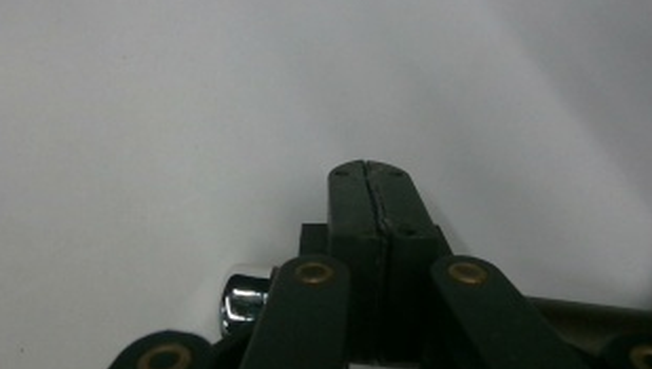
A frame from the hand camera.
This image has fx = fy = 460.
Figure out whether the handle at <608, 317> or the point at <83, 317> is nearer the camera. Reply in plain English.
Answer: Comparing the point at <83, 317> with the handle at <608, 317>, the nearer to the camera is the handle at <608, 317>.
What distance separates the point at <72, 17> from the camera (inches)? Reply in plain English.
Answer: The point at <72, 17> has a depth from the camera of 5.4 inches.
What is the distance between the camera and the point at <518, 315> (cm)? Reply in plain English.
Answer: The z-distance from the camera to the point at <518, 315> is 6.2 centimetres.
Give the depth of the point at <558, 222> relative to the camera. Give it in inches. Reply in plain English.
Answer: In this image, the depth of the point at <558, 222> is roughly 4.8 inches.
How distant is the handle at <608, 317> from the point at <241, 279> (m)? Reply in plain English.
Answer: Taking depth into account, the point at <241, 279> and the handle at <608, 317> are 0.076 metres apart.
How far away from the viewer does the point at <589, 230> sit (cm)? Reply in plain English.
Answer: The camera is separated from the point at <589, 230> by 12.1 centimetres.
